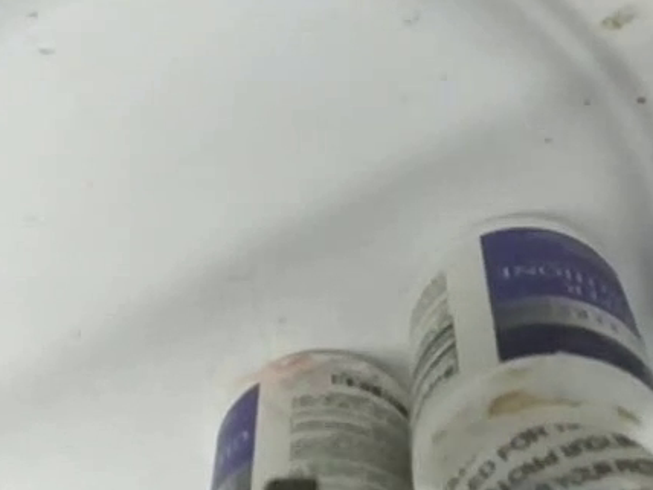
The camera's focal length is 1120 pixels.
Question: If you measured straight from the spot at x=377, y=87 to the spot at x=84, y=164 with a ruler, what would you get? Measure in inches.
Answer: About 2.4 in.

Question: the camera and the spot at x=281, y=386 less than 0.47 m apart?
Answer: Yes.

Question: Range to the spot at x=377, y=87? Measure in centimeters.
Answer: About 21.9 cm.

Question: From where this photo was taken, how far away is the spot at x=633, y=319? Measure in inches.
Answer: About 8.5 in.

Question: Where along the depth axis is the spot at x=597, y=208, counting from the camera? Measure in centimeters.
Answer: About 22.2 cm.

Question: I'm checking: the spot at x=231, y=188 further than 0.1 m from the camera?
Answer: Yes.

